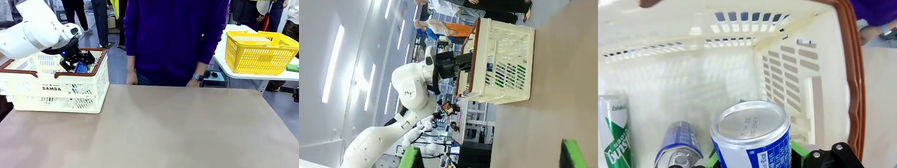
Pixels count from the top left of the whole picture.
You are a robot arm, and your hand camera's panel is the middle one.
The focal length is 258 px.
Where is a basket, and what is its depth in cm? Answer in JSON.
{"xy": [502, 69], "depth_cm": 82.9}
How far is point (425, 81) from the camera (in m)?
0.873
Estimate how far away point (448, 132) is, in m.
4.191
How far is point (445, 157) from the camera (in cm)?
360.4
